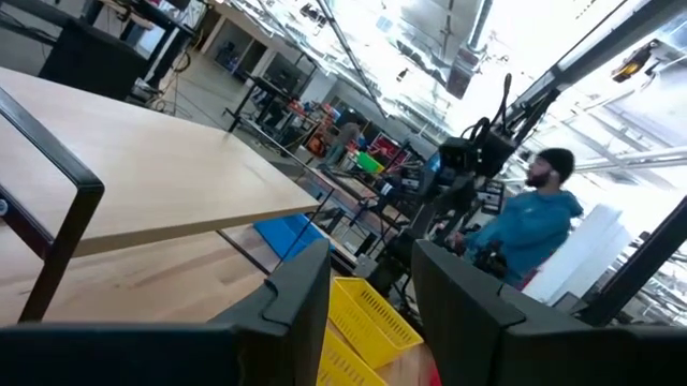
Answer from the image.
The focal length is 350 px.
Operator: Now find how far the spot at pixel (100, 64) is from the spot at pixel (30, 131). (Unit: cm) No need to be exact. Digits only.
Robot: 331
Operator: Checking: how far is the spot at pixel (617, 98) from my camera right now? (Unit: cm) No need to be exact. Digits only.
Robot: 270
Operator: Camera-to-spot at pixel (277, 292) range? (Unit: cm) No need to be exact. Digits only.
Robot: 7
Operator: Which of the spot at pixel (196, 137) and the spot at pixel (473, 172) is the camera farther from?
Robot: spot at pixel (473, 172)
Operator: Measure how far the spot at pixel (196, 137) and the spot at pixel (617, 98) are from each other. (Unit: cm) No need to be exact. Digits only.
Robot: 332
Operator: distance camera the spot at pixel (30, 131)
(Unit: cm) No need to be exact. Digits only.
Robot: 15
